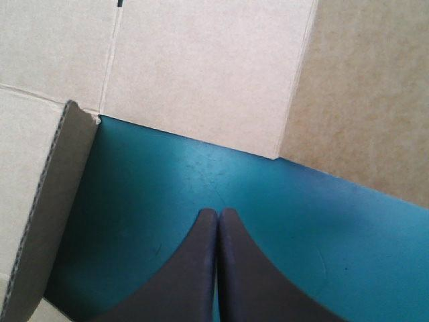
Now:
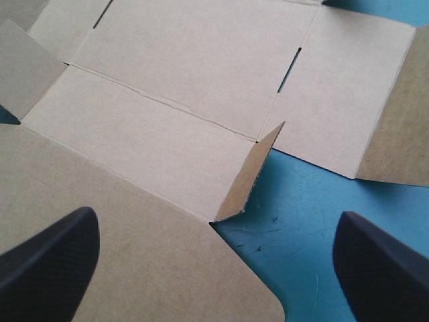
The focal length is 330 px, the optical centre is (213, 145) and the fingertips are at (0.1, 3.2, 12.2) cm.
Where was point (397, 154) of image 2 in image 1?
[350, 112]
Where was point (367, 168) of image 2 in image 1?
[297, 141]
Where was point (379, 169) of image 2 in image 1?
[318, 143]
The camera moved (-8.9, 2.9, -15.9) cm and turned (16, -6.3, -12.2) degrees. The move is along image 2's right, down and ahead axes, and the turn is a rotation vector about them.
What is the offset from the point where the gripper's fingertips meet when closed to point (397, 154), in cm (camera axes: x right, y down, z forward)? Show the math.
Same point in image 1: (350, 112)
Lens distortion: small
Corrected for the turn = (350, 112) rotated by (-16, 6.3, 12.2) degrees = (393, 242)
Disparity in y = 242 - 154 = 88 px
Pixels from centre = 242 - 145 = 97 px
Depth = (focal length × move down - pixels from centre × move ahead) / disparity = (330 × 2.9 - 97 × (-15.9)) / 88 = (957 - (-1542.3)) / 88 = 2499.3 / 88 = 28.4 cm
Right of the camera = (x - centre x) × depth / focal length = (397 - 213) × 28.4 / 330 = 15.8 cm
Down from the camera = (y - centre y) × depth / focal length = (154 - 145) × 28.4 / 330 = 0.8 cm
From the fingertips = (right, down, depth) - fingertips = (15.8, 0.8, 28.4) - (0.1, 3.2, 12.2) = (15.7, -2.4, 16.2) cm
Between the fingers? no
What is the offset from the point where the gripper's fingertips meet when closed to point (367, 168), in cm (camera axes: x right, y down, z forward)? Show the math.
Same point in image 1: (297, 141)
Lens distortion: small
Corrected for the turn = (297, 141) rotated by (-16, 6.3, 12.2) degrees = (330, 260)
Disparity in y = 260 - 168 = 92 px
Pixels from centre = 260 - 145 = 115 px
Depth = (focal length × move down - pixels from centre × move ahead) / disparity = (330 × 2.9 - 115 × (-15.9)) / 92 = (957 - (-1828.5)) / 92 = 2785.5 / 92 = 30.3 cm
Right of the camera = (x - centre x) × depth / focal length = (367 - 213) × 30.3 / 330 = 14.1 cm
Down from the camera = (y - centre y) × depth / focal length = (168 - 145) × 30.3 / 330 = 2.1 cm
From the fingertips = (right, down, depth) - fingertips = (14.1, 2.1, 30.3) - (0.1, 3.2, 12.2) = (14.0, -1.1, 18.1) cm
Between the fingers? no
